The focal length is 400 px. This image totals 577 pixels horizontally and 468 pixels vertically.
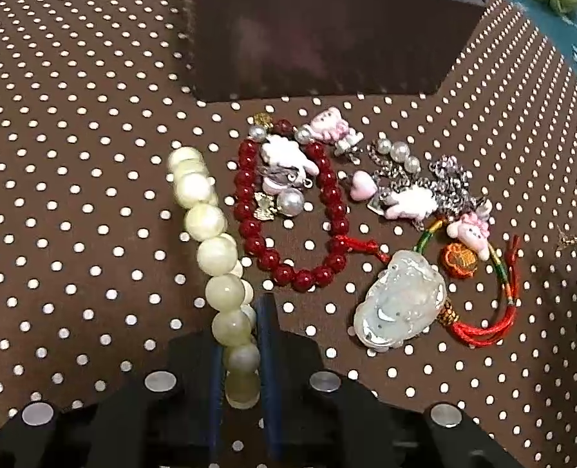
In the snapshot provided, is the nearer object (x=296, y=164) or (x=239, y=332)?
(x=239, y=332)

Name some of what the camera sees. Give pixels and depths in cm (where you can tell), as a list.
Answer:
- cream bead bracelet (212, 243)
- open dark box (318, 50): 16.5 cm
- pale jade pendant (398, 301): 14.5 cm
- dark red bead bracelet (292, 211)

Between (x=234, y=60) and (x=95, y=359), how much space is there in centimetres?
13.5

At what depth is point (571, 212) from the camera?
20.3cm

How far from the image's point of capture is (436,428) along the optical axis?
0.07m

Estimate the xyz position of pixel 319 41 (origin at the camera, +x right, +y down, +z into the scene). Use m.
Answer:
(0.015, -0.085, 0.160)

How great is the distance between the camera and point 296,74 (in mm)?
177

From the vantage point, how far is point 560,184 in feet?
0.69

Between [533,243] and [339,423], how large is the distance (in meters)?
0.17

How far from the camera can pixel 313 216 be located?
0.17m

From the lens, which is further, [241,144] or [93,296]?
[241,144]

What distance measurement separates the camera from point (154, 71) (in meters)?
0.18

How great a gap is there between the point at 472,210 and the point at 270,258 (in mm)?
102

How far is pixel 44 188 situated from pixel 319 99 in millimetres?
140

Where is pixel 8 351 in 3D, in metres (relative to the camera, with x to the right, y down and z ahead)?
(-0.103, 0.047, 0.116)

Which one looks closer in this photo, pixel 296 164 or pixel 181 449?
pixel 181 449

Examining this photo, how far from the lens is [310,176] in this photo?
0.568ft

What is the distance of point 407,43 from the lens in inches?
6.75
